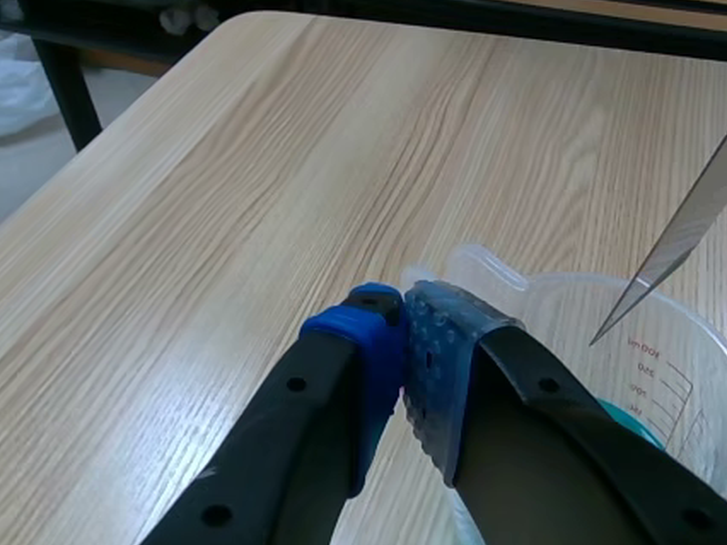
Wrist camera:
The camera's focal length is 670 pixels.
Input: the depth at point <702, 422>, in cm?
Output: 21 cm
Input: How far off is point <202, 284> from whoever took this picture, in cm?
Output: 36 cm
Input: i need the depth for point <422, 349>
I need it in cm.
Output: 10 cm
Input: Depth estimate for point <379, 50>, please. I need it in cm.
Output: 53 cm
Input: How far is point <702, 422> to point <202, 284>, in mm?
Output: 247 mm
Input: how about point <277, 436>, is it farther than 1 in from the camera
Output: Yes
